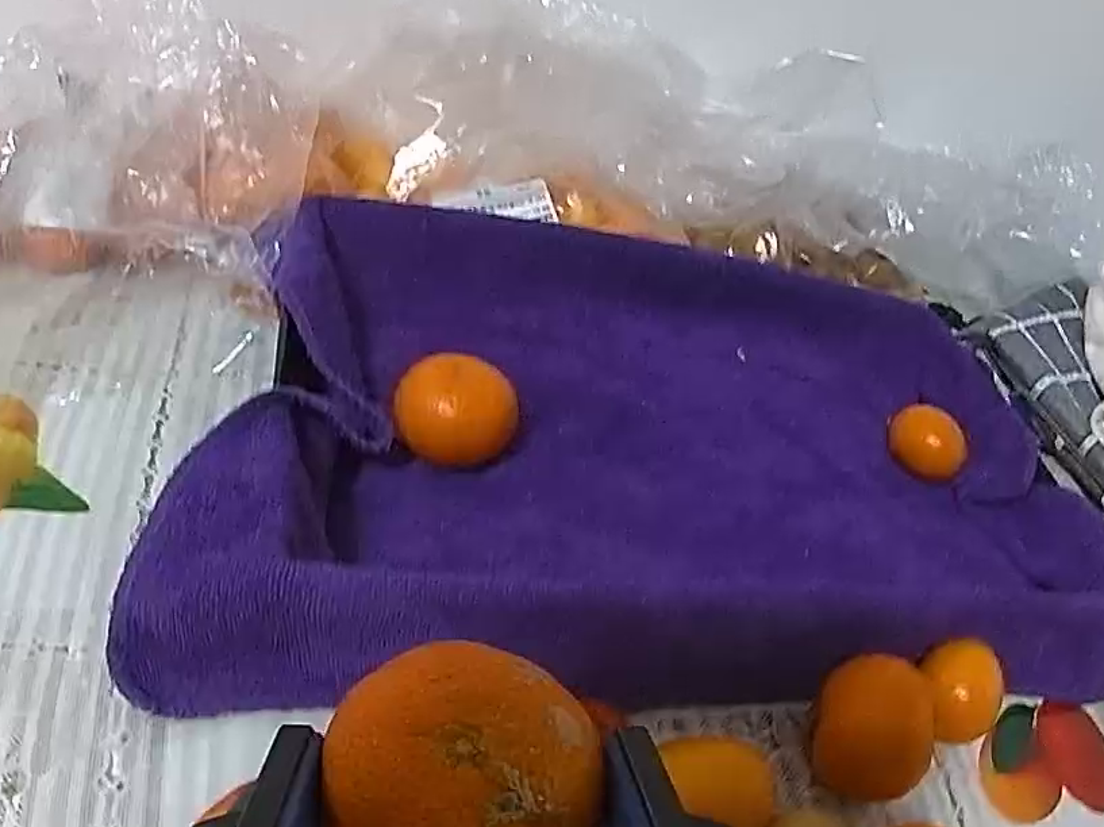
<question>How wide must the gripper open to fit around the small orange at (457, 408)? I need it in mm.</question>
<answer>40 mm</answer>
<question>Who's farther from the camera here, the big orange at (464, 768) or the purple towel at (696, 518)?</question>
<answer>The purple towel</answer>
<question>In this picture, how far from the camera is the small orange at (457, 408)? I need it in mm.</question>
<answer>259 mm</answer>
